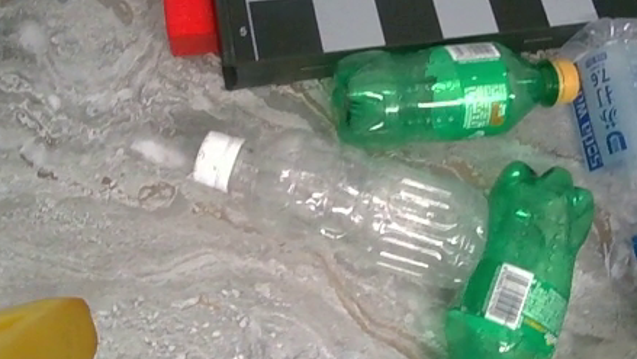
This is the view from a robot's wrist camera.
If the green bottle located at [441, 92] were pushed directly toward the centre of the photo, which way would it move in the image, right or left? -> Left
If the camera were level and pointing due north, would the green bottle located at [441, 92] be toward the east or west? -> East
